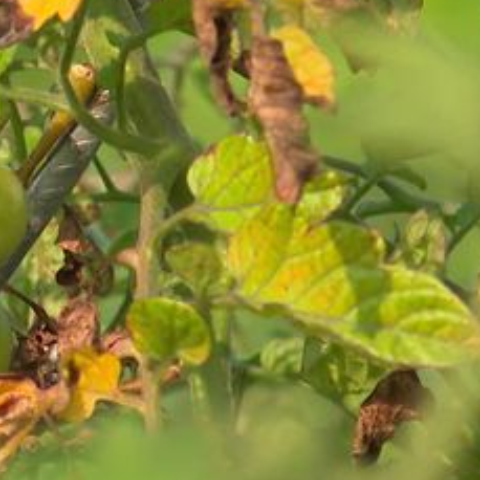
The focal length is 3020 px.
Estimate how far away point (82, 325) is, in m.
0.773
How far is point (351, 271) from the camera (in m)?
0.683
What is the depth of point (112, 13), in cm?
74.9
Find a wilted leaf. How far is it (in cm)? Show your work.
Location: (348, 290)
Edges: (231, 237), (478, 348)
Apparent size = √((478 − 231)² + (348 − 237)²) = 271 px
Physical size ≈ 6.1 cm
Depth = focal length × physical size / apparent size = 3020 × 6.1 / 271 = 68.0 cm
